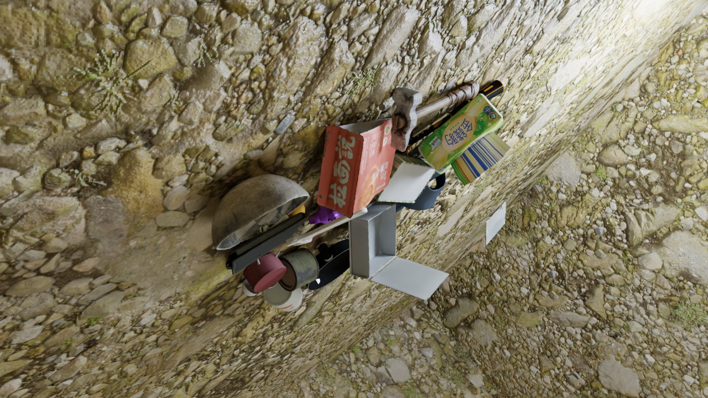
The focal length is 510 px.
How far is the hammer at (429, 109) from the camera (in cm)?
107.9
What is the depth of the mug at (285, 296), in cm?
135.6
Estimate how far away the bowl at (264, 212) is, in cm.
85.8
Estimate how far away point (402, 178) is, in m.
1.193
